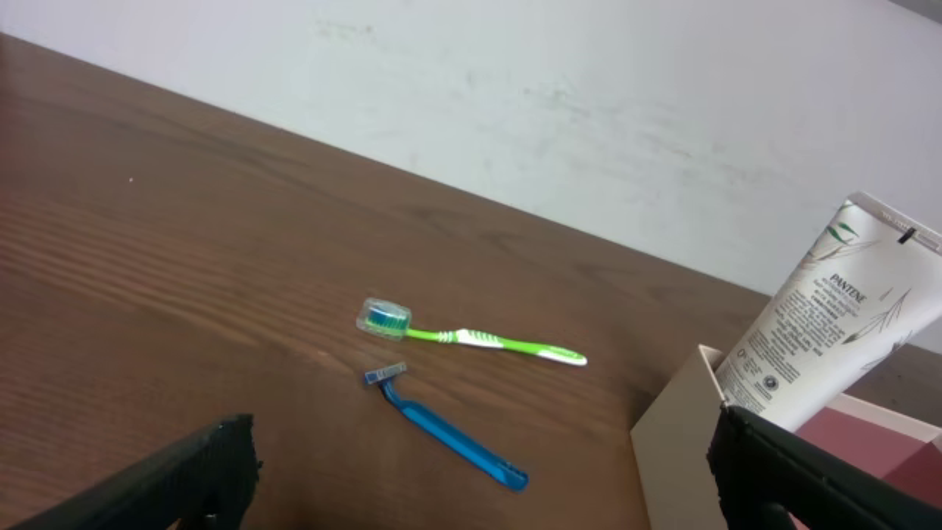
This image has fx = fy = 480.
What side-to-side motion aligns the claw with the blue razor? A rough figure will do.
It comes to 12 mm to the right.
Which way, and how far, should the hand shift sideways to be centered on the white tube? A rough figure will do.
Around 186 mm to the right.
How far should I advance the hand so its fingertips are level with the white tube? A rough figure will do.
Around 128 mm to go.
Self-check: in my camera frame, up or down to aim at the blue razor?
Head down to aim at the blue razor.
